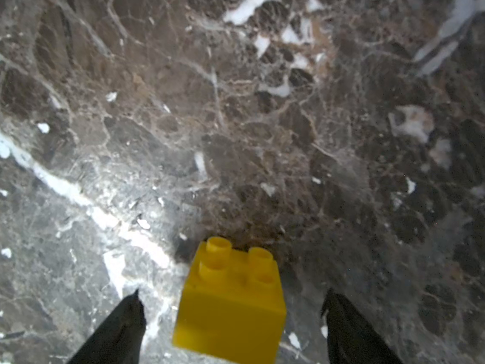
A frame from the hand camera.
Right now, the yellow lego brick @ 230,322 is 10 millimeters from the gripper tips.
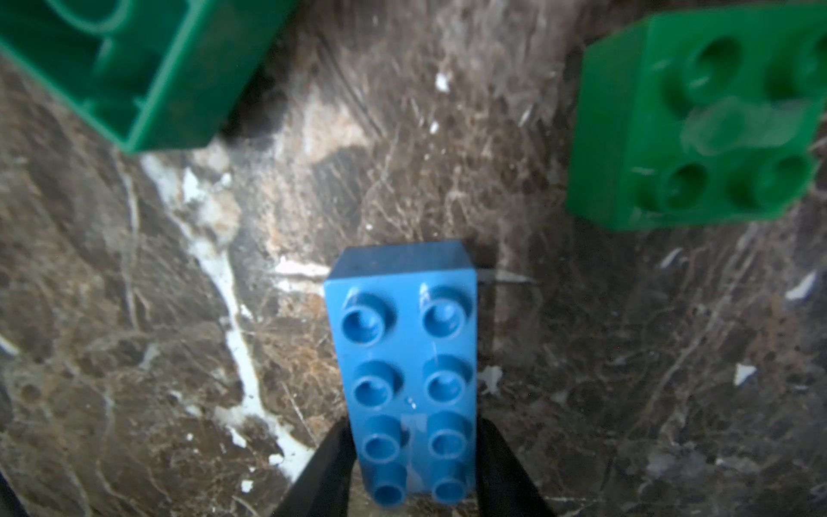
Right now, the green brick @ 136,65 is 106 millimeters from the gripper tips.
